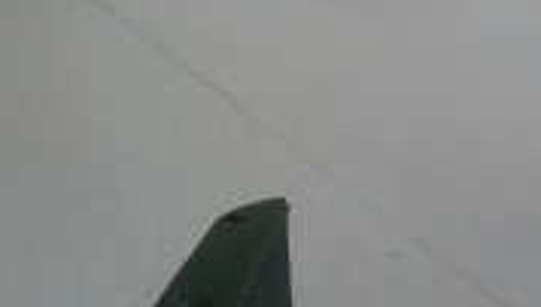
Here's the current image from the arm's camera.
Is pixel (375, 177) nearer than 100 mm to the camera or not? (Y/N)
N
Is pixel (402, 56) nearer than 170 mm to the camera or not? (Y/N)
N
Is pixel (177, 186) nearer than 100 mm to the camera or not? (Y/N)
N
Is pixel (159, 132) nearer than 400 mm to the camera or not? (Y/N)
Y
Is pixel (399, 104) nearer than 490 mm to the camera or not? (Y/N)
Y
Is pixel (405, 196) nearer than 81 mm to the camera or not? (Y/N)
N
